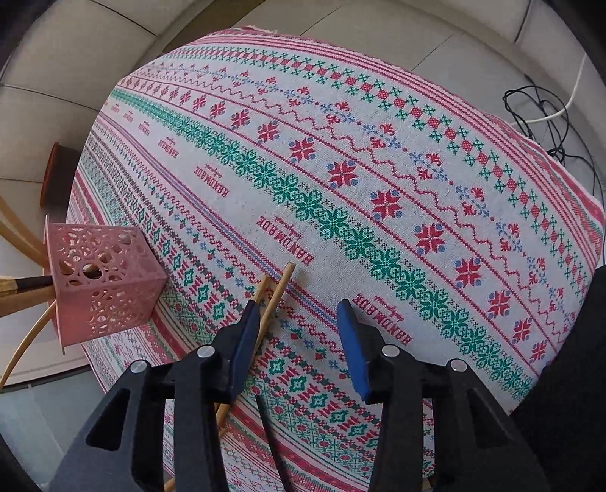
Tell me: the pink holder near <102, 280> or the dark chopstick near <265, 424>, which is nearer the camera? pink holder
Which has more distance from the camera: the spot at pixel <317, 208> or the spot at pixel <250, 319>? spot at pixel <317, 208>
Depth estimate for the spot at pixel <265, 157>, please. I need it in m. 0.136
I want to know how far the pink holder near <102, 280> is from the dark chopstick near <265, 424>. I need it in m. 0.157
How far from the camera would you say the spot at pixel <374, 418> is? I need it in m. 0.114
